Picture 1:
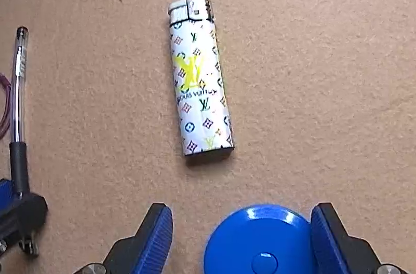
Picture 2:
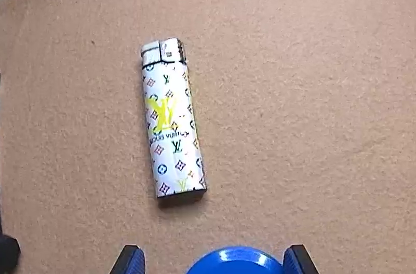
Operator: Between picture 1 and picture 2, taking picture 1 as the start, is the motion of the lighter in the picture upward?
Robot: no
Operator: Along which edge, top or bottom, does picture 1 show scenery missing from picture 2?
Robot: bottom
